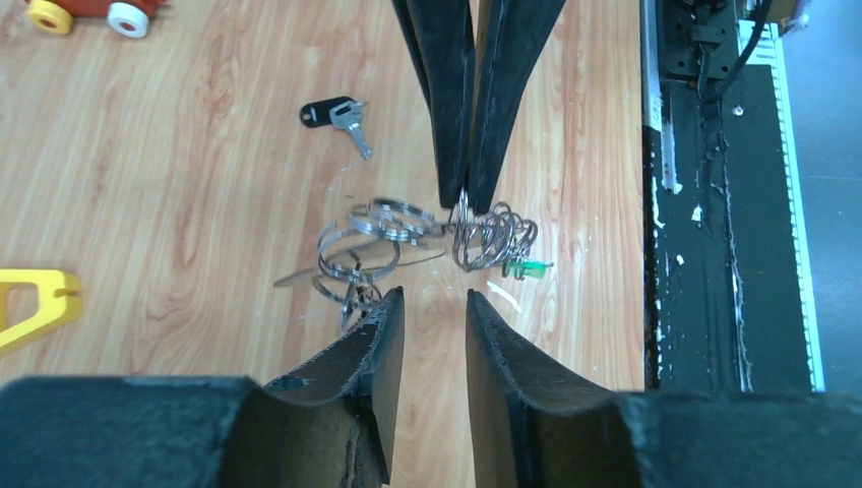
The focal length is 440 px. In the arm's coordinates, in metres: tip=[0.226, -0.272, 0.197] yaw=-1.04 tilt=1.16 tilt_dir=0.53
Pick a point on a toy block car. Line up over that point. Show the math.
Toy block car: at (58, 22)
Going straight down, the gripper lands at: (434, 337)
Error right in the picture ≈ -0.318 m
Error up in the picture ≈ 0.252 m
Picture right, in the arm's axes = (cos(yaw), sin(yaw)) = (cos(-1.04), sin(-1.04)) = (0.506, -0.862)
Picture up, in the arm's axes = (-sin(yaw), cos(yaw)) = (0.862, 0.506)
Move = error right × picture right + error up × picture up = -0.318 × (0.506, -0.862) + 0.252 × (0.862, 0.506) = (0.056, 0.402) m
Target = tip + move = (0.226, -0.272) + (0.056, 0.402) = (0.282, 0.130) m
Distance to move = √(0.056² + 0.402²) = 0.406 m
Lined up before moving (within 0.02 m)? 0.406 ≥ 0.02, so no
